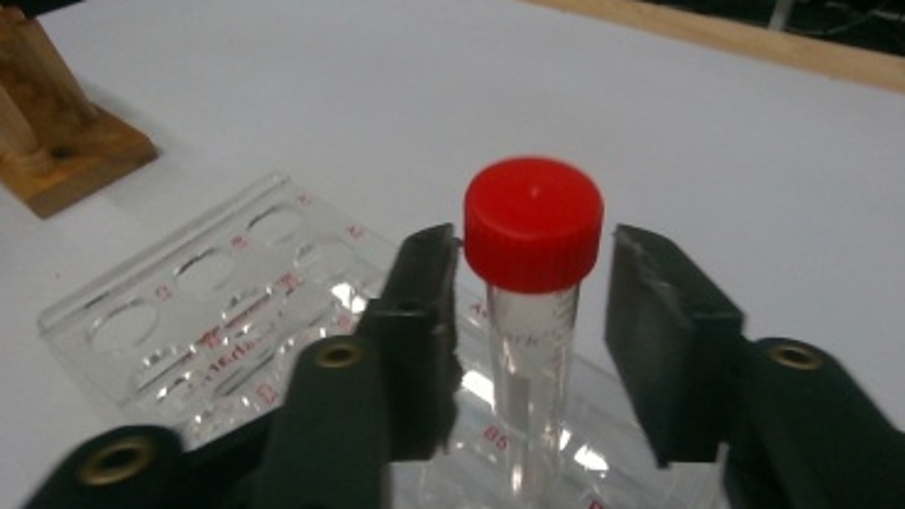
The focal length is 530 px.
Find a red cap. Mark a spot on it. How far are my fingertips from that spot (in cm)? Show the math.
Where the fingertips would meet: at (523, 272), depth ~ 11.2 cm
Red cap: at (534, 206), depth ~ 7.5 cm
Ahead = object depth - fingertip depth = 7.5 - 11.2 = -3.7 cm
Right of the fingertips ~ -0.1 cm
Down from the fingertips ~ -1.1 cm
Distance = sqrt(ahead**2 + right**2 + down**2) = sqrt((-3.7)**2 + (-0.1)**2 + (-1.1)**2) = 3.9 cm
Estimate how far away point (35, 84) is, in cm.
29.7
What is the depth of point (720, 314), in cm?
7.0
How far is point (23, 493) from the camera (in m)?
0.18
